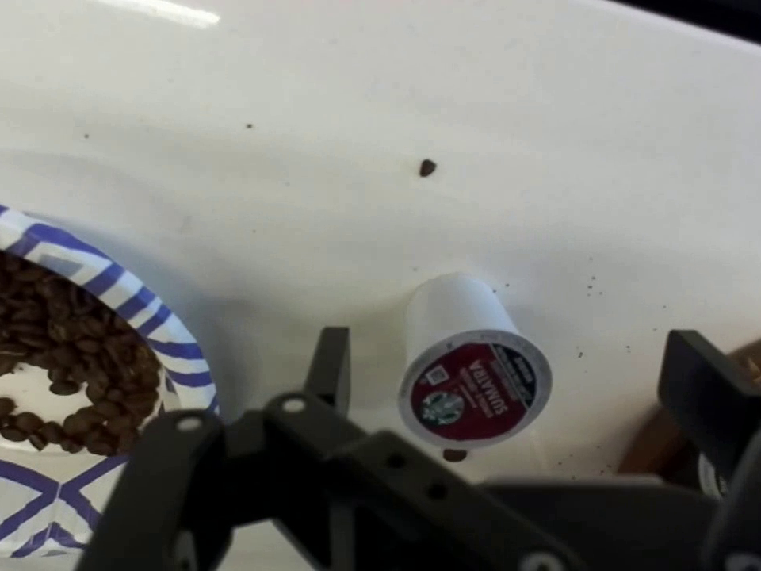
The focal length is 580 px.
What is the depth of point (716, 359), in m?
0.136
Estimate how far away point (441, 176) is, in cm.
19.3
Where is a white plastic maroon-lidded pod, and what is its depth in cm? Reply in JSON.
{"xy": [476, 387], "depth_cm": 18.3}
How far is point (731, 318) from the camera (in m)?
0.234
